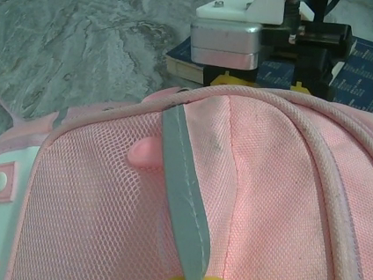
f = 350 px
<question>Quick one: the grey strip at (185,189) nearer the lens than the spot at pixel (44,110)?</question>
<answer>Yes.</answer>
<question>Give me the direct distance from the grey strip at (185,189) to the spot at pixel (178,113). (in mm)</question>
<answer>35 mm.</answer>
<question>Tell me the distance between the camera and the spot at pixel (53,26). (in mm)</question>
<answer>542 mm.</answer>
